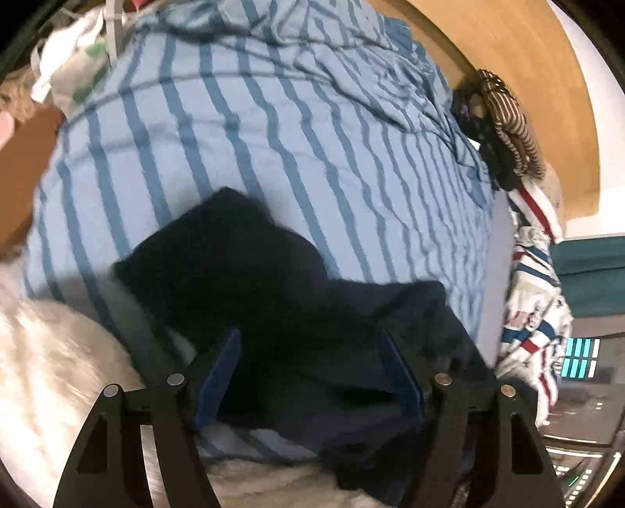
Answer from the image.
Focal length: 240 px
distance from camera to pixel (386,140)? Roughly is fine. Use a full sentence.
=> From the lens, pixel (386,140) is about 0.30 m away.
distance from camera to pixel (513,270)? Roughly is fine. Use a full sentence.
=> From the lens, pixel (513,270) is about 0.56 m away.
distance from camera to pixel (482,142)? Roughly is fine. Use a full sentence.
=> From the lens, pixel (482,142) is about 0.40 m away.
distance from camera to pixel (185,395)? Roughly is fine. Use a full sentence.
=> From the lens, pixel (185,395) is about 0.06 m away.
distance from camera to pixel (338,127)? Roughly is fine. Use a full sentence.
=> From the lens, pixel (338,127) is about 0.26 m away.
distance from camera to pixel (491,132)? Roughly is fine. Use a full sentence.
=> From the lens, pixel (491,132) is about 0.36 m away.
